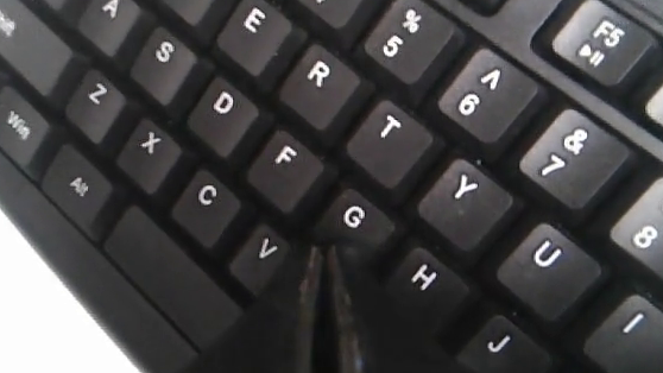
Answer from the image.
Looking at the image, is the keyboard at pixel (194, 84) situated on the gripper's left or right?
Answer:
left
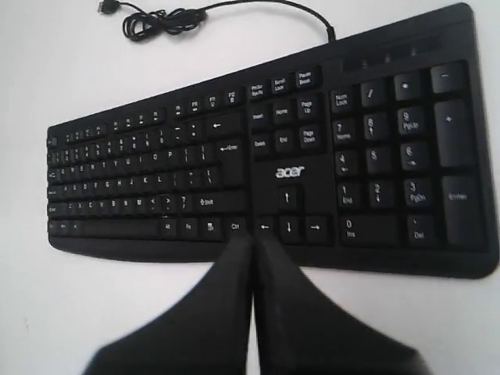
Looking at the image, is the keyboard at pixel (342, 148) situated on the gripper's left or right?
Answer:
right
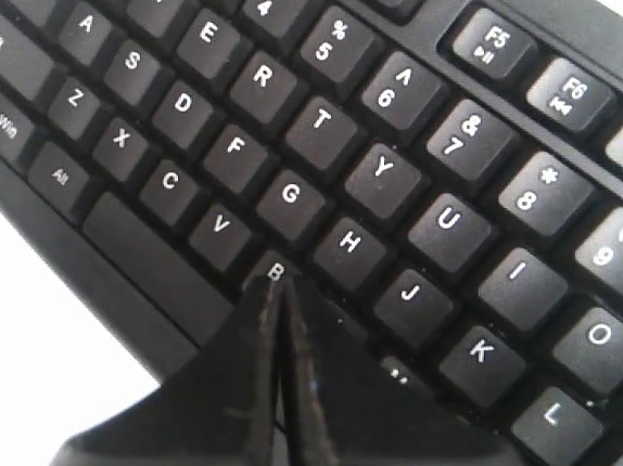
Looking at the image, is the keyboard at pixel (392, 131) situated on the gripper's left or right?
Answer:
right
